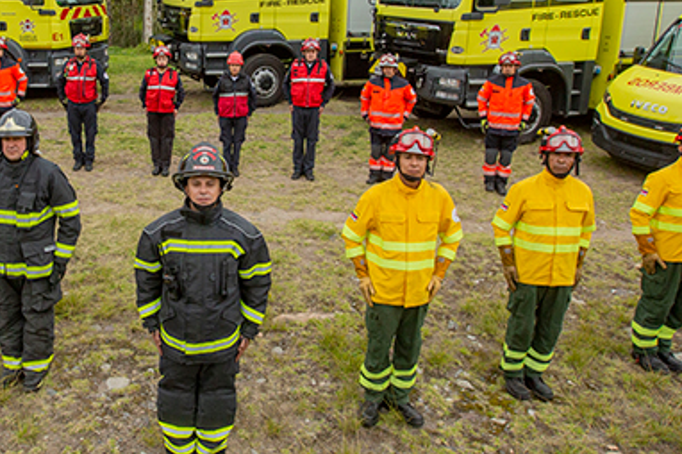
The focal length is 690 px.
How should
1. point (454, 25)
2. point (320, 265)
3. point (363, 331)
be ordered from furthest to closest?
point (454, 25)
point (320, 265)
point (363, 331)

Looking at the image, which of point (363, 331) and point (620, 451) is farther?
point (363, 331)

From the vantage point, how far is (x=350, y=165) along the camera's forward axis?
30.1 ft

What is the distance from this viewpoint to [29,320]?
151 inches

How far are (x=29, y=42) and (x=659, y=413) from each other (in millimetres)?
10850

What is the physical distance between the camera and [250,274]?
125 inches

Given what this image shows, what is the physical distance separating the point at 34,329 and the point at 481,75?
24.1 feet

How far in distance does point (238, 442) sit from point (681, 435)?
2356mm

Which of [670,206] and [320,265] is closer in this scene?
[670,206]

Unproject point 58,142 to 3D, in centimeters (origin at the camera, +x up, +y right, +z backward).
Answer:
(121, -409, -943)

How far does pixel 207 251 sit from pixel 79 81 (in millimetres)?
5586

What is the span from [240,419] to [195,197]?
1.55m

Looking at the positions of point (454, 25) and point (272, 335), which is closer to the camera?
point (272, 335)

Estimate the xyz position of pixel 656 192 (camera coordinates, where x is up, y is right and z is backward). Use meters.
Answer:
(0.23, 1.82, -4.52)

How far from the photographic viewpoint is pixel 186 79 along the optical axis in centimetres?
1502

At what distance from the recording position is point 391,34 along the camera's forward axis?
10.6 m

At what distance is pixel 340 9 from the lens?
1254cm

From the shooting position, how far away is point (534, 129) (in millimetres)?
10395

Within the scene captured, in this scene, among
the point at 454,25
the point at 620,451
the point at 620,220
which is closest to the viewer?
the point at 620,451

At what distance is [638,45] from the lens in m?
11.0

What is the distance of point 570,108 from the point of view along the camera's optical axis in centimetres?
1083

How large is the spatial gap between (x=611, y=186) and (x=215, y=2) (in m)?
6.42

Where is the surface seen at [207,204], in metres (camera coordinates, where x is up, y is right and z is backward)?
(0.10, -0.59, -3.00)
